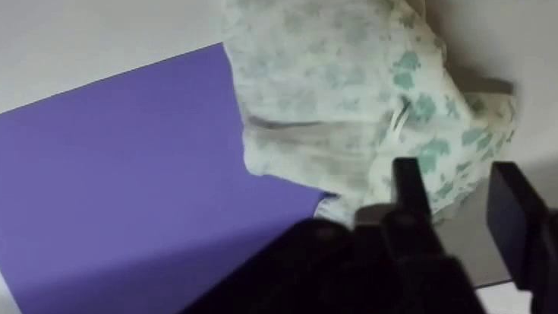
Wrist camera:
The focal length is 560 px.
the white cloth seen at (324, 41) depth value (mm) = 364
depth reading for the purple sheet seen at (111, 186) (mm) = 422
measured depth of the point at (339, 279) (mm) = 117
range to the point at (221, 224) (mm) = 423
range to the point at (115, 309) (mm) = 448
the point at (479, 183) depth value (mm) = 387
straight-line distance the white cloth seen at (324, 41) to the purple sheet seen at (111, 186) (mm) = 186
